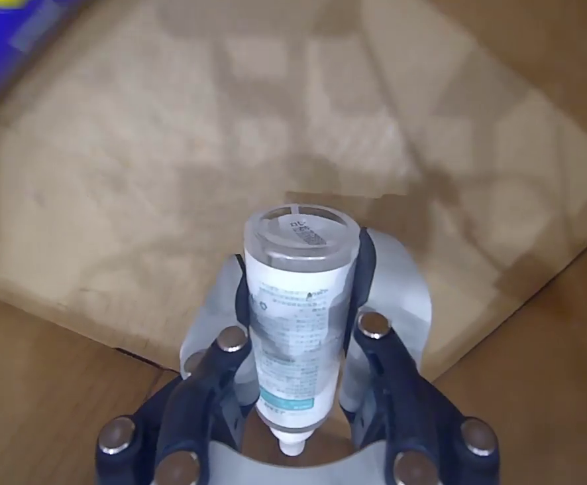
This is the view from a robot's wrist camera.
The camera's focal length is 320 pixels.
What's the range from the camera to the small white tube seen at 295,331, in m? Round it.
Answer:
~0.10 metres
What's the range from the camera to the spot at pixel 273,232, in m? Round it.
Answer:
~0.10 metres
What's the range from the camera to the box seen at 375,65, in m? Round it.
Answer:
~0.11 metres
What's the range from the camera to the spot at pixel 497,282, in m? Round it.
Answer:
~0.15 metres
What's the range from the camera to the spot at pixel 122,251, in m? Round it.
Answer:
~0.16 metres
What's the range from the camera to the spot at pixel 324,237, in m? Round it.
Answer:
~0.10 metres
